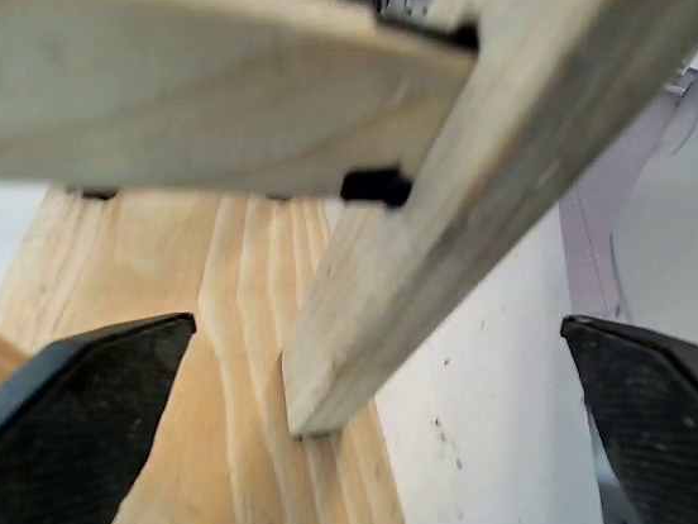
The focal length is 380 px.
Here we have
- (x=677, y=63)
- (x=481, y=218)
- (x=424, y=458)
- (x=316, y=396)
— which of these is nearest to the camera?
(x=677, y=63)

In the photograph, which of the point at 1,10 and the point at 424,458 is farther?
the point at 424,458

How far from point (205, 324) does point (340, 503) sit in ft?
0.277

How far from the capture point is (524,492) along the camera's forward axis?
15.1 centimetres

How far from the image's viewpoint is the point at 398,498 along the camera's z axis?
0.460 feet

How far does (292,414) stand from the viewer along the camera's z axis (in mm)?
138

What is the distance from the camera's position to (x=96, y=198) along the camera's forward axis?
0.226 m

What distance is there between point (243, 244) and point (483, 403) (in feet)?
0.482

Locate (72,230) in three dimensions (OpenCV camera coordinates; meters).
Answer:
(-0.142, -0.015, 0.208)

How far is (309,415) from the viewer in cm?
12.7

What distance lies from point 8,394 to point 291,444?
102 mm

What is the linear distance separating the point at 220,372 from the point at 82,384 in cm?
8.6

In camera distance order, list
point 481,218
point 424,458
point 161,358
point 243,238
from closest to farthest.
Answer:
point 481,218 < point 161,358 < point 424,458 < point 243,238

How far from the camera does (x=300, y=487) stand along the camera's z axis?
0.133 m

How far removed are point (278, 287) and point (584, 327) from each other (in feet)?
0.448

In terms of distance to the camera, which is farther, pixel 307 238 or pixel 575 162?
pixel 307 238

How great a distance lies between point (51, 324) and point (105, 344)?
0.103 meters

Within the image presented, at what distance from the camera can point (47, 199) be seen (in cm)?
22.5

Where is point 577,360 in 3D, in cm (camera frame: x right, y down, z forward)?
(5.3, 2.3, 8.6)

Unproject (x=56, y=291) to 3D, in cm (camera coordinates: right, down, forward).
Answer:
(-12.0, 1.3, 16.4)

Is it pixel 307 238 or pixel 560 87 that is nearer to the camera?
pixel 560 87

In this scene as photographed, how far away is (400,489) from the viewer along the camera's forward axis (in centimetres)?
14.3

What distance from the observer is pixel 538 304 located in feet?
0.766
